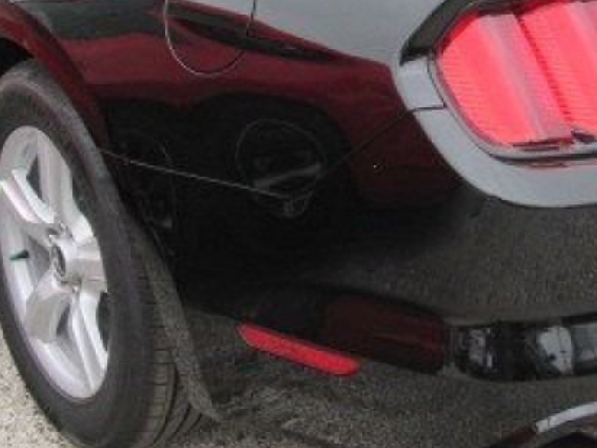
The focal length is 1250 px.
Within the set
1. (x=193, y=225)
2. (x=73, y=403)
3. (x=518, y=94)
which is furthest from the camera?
(x=73, y=403)

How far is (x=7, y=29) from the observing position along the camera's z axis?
2299 millimetres

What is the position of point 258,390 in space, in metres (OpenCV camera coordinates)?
(-0.06, 0.25, 1.95)

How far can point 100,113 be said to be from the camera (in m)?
2.07

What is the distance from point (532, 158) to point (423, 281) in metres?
0.22

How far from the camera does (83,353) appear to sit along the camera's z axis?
2366 millimetres

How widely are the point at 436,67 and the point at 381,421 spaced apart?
1.73 ft

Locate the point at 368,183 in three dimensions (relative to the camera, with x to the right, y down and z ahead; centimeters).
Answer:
(9, -5, 167)

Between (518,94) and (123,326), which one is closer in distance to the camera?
(518,94)

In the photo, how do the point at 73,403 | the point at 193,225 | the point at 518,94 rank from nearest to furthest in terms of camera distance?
the point at 518,94 → the point at 193,225 → the point at 73,403

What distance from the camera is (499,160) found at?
1601 millimetres

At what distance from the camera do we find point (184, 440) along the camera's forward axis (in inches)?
98.0

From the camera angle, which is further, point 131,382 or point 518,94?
point 131,382

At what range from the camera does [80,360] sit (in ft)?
7.89

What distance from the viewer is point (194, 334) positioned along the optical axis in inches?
77.9

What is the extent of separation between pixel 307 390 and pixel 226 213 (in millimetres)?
288

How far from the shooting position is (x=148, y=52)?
1.95 meters

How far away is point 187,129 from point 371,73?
37 cm

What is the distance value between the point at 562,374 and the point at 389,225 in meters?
0.30

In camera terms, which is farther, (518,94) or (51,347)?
(51,347)

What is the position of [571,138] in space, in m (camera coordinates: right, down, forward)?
(0.36, -0.11, 1.62)

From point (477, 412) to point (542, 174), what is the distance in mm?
342

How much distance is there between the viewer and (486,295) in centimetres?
164
